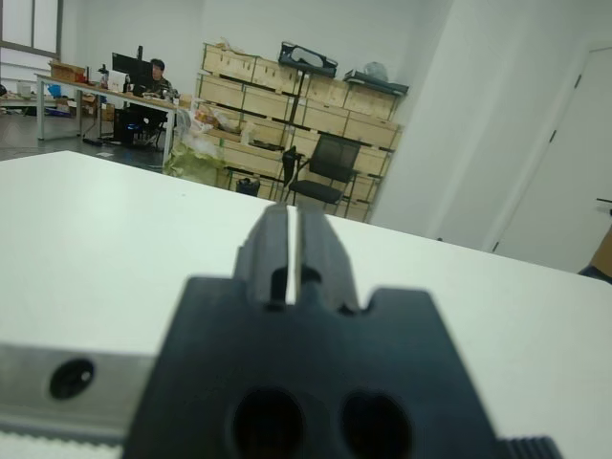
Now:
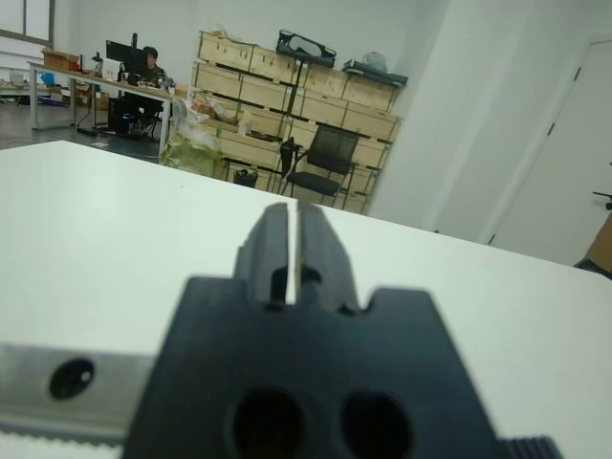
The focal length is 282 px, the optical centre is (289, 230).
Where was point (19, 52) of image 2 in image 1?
[27, 64]
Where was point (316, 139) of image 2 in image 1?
[318, 147]
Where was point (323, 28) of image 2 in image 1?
[324, 39]
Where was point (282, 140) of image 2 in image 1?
[284, 148]
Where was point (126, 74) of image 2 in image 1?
[132, 85]
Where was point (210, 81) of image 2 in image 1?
[214, 92]
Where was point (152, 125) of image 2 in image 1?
[156, 135]
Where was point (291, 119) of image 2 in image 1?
[293, 128]
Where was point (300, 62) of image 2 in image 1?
[302, 73]
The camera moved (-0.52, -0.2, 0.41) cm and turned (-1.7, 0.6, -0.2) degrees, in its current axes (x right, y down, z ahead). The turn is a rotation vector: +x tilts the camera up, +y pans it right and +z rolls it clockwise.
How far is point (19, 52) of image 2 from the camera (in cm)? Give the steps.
Same point in image 1: (27, 64)
Lens distortion: too large to triangulate
Depth by eye ≈ 320.1 cm
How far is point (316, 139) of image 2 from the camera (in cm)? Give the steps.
Same point in image 1: (318, 147)
Lens distortion: small
Corrected for the turn = (318, 147) rotated by (1.7, -0.6, 0.2) degrees = (316, 138)
Parallax in y = 138 - 139 = -1 px, too small to triangulate
Depth by eye ≈ 243.3 cm
